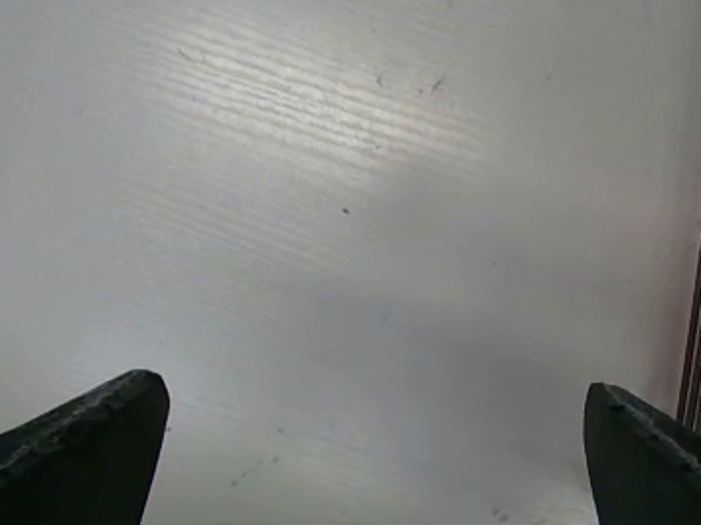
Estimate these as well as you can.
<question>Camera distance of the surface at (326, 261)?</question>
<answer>371 mm.</answer>
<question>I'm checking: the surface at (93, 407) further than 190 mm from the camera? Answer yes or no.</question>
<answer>No.</answer>
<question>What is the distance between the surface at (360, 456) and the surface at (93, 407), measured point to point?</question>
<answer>270 mm.</answer>
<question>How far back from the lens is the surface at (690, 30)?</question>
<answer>344 mm.</answer>
